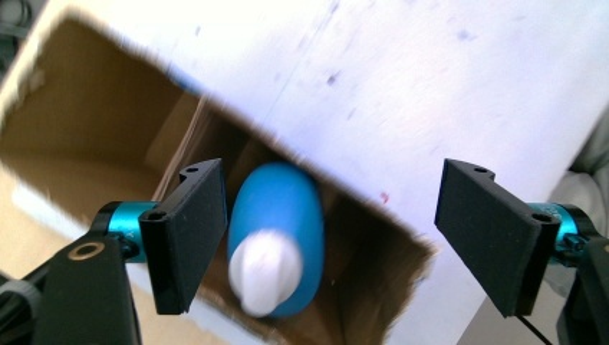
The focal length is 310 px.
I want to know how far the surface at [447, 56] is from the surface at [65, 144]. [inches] roughly 14.0 in
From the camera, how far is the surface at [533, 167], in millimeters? roughly 322 mm
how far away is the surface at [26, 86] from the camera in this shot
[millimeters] roughly 180 mm
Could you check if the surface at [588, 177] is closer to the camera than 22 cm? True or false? false
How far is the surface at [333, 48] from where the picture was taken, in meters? roughly 0.330 m
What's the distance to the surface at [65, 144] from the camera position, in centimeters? roughly 22.8 cm
